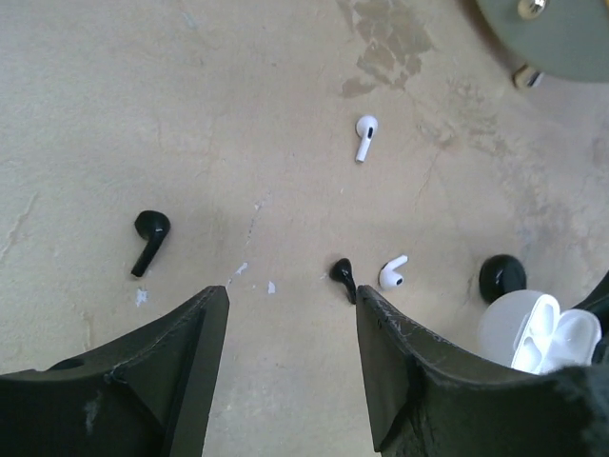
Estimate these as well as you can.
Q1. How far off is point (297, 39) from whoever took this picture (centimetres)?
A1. 24.0 cm

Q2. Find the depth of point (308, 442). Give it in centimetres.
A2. 22.5 cm

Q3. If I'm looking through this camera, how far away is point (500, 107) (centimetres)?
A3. 36.0 cm

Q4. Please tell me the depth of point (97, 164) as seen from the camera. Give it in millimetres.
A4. 175 mm

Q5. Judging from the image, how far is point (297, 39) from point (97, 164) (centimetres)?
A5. 14.7 cm

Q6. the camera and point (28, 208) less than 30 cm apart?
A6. yes

